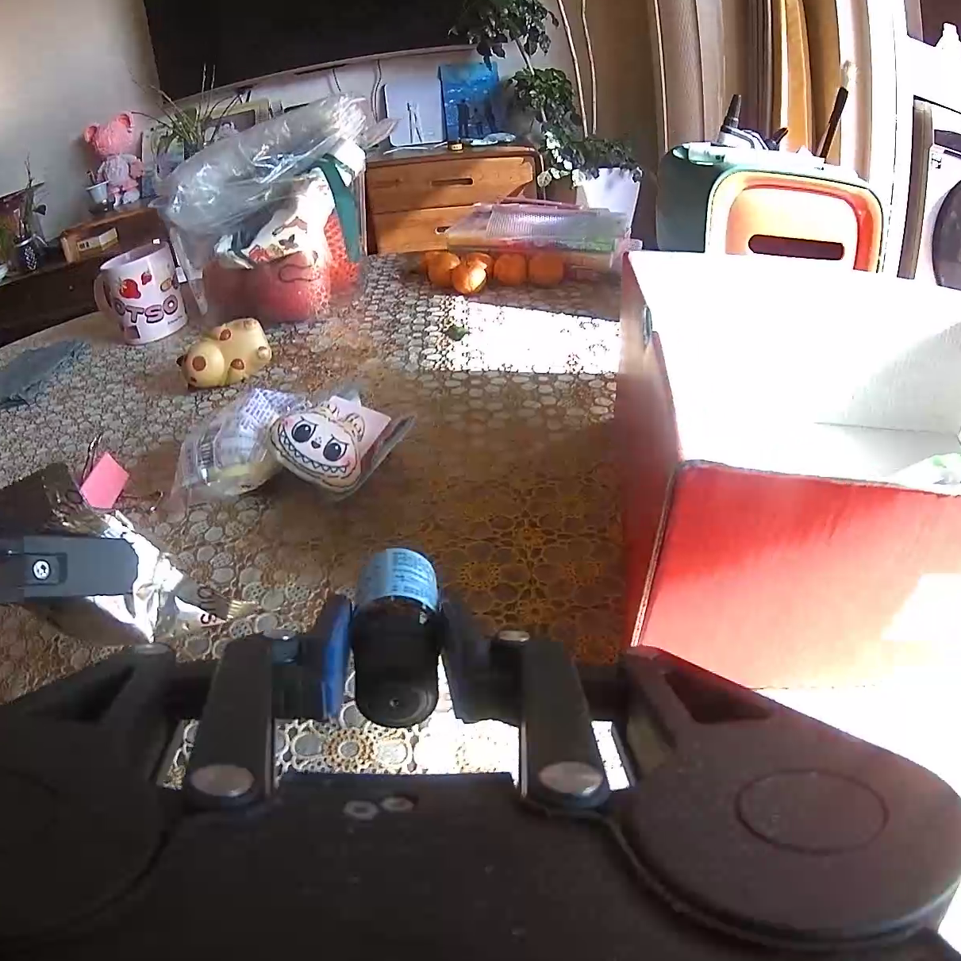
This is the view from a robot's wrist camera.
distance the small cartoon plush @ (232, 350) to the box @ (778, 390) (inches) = 15.8
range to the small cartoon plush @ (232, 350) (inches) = 17.8
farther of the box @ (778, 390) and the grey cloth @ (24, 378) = grey cloth
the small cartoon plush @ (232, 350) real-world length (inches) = 2.8
